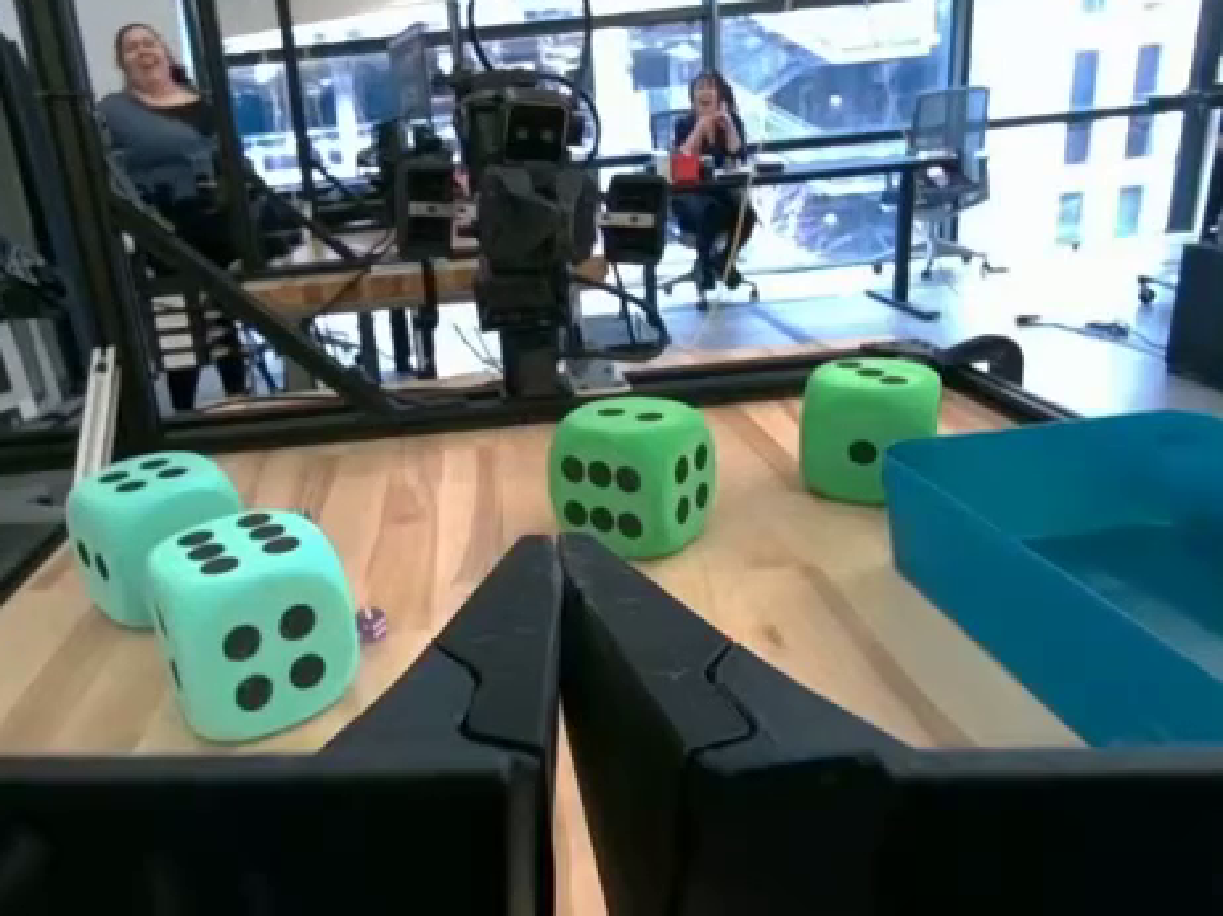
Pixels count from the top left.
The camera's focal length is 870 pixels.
(1) Planning a pinch grasp: is the teal die at x=247, y=575 narrower than the 1.5 inches finger gap?
Solution: No
(2) What's the camera's distance to the blue tray, in inches?
Solution: The depth is 18.7 inches.
